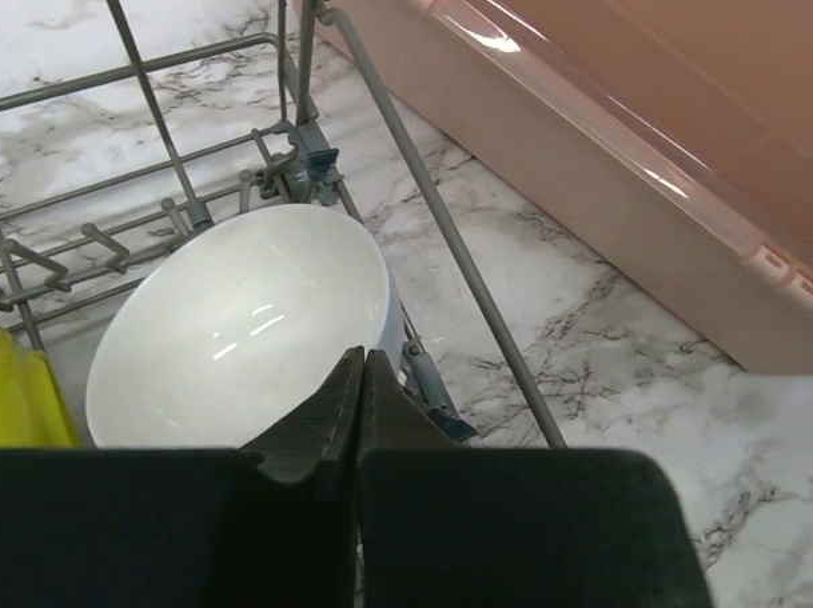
Along the tool's pointing axis, how far past the tip is the pink box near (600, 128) (mm)?
126 mm
Is 30 mm more than the distance from the fingertips to the white bowl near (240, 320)? (Y/N)
N
Sideways move to line up with the pink box, please. Answer in mm.
101 mm right
